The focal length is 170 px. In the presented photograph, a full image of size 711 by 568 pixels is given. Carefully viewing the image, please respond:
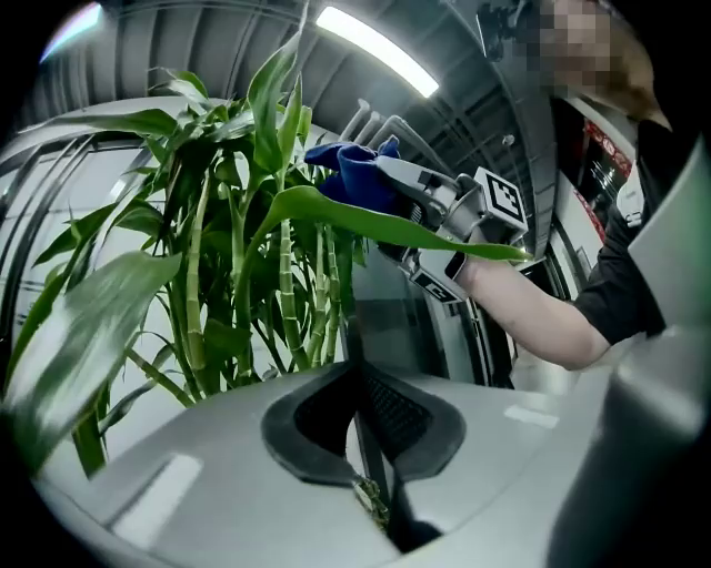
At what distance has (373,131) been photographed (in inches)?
52.26

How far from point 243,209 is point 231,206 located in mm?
16

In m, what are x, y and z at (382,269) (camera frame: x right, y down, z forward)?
(0.200, -0.087, 1.170)

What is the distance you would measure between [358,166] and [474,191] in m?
0.12

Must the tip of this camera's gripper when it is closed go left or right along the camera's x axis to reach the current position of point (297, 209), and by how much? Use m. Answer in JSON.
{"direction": "left", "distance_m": 0.058}

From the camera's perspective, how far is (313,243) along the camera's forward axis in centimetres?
27.4

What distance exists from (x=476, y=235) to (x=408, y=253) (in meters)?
0.08

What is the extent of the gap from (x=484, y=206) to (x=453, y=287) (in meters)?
0.09

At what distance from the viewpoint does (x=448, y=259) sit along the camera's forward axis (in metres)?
0.15

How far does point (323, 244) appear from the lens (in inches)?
11.16

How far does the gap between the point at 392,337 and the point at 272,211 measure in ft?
3.25

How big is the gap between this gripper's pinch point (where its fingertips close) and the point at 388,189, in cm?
16.9

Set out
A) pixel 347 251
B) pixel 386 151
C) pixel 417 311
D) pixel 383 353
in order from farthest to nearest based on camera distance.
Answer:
pixel 417 311
pixel 383 353
pixel 347 251
pixel 386 151

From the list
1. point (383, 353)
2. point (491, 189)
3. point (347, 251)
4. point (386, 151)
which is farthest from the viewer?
point (383, 353)

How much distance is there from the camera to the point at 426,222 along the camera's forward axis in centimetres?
18.5

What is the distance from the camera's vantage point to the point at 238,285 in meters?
0.16

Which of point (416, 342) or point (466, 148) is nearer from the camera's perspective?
point (416, 342)

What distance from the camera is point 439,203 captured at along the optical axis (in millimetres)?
151

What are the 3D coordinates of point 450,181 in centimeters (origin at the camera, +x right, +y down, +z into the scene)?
(10.1, -10.6, 14.7)

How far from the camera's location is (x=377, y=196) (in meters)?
0.17

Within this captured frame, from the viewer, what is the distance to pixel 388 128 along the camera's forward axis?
1287 mm

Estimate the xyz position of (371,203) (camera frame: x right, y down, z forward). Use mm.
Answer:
(19, -84, 171)

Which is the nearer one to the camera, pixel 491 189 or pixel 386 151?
pixel 491 189

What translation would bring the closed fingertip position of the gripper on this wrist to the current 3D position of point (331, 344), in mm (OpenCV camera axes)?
(-46, 52, 156)

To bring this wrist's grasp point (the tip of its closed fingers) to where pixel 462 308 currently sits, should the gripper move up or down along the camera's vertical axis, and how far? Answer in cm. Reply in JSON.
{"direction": "down", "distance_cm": 24.9}

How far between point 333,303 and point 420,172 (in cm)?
21.2

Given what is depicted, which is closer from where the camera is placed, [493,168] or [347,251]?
[347,251]
